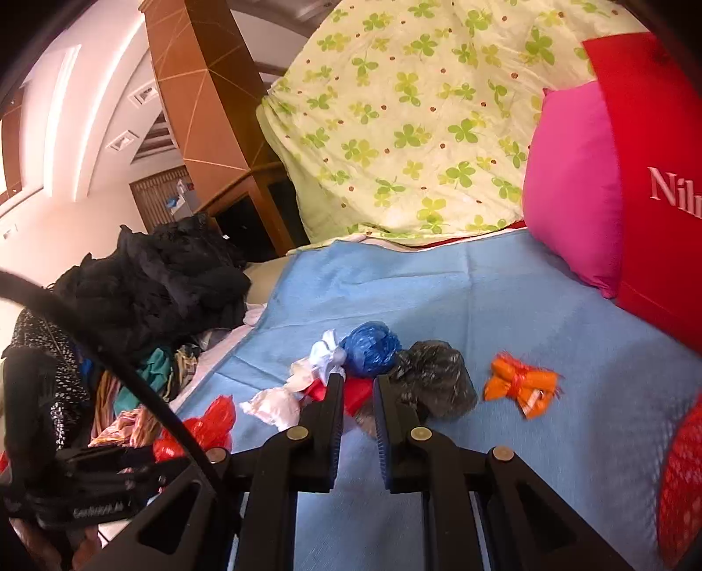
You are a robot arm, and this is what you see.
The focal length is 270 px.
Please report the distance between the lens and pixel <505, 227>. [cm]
66.6

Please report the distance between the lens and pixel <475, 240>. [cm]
61.1

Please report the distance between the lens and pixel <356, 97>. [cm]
77.9

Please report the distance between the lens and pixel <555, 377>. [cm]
18.8

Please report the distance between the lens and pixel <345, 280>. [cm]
65.3

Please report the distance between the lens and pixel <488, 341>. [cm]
30.0

